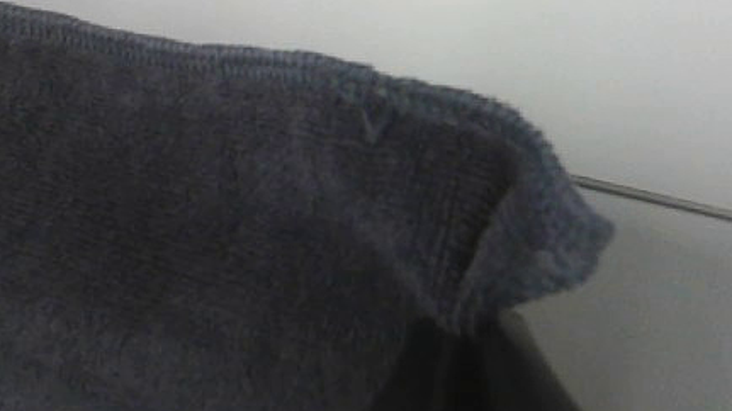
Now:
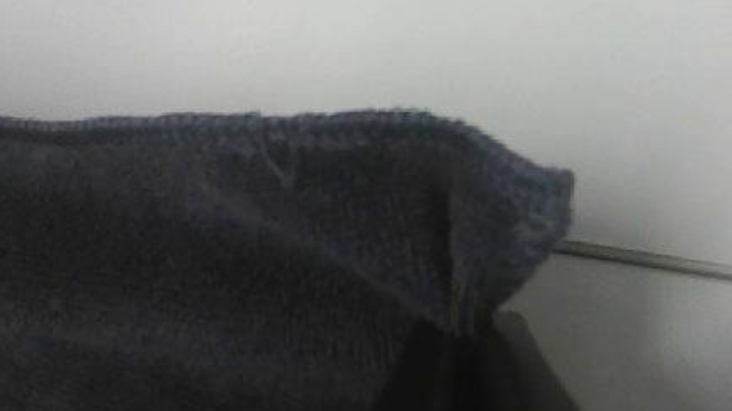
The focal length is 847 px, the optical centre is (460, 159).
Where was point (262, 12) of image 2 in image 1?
[391, 17]
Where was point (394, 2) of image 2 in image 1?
[496, 19]
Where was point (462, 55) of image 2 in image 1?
[548, 67]
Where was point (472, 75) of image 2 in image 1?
[555, 84]
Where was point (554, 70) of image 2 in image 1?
[618, 86]
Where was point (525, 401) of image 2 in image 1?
on the gripper
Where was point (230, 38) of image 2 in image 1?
[365, 35]
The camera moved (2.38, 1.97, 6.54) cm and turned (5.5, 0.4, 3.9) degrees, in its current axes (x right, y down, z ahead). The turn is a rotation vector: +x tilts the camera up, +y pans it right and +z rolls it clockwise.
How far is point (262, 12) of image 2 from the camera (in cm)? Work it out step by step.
Match in image 1: (391, 17)
Lens distortion: small
Corrected for the turn = (391, 17) rotated by (-5.5, -0.4, -3.9) degrees = (379, 105)
Shift in x = 379 − 262 = 117 px
Pixels from centre = 379 − 460 = -81 px
Depth = (focal length × move right − pixels from centre × move ahead) / shift = (847 × 2.38 − (-81) × 6.54) / 117 = (2015.86 − (-529.74)) / 117 = 2545.6 / 117 = 21.8 cm
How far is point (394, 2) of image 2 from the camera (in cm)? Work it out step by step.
Match in image 1: (496, 19)
Lens distortion: small
Corrected for the turn = (496, 19) rotated by (-5.5, -0.4, -3.9) degrees = (483, 100)
Shift in y = 100 − 2 = 98 px
Pixels from centre = 100 − 159 = -59 px
Depth = (focal length × move down − pixels from centre × move ahead) / shift = (847 × 1.97 − (-59) × 6.54) / 98 = (1668.59 − (-385.86)) / 98 = 2054.45 / 98 = 21.0 cm
